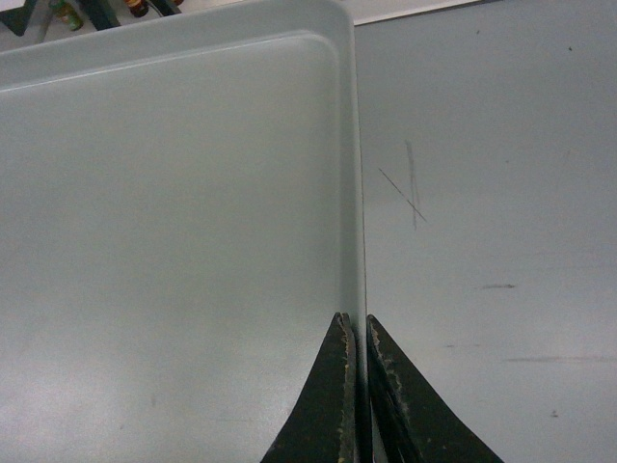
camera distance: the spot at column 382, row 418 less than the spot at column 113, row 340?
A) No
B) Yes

B

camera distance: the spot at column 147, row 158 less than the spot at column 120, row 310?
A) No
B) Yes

A

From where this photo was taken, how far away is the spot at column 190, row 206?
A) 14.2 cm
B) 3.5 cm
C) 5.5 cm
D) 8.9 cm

A

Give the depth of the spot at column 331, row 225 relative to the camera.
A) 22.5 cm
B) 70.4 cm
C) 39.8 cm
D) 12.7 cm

D

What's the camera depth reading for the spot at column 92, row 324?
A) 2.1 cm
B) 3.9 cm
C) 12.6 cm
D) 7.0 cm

C

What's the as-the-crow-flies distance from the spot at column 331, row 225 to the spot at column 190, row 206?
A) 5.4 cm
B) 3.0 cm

A

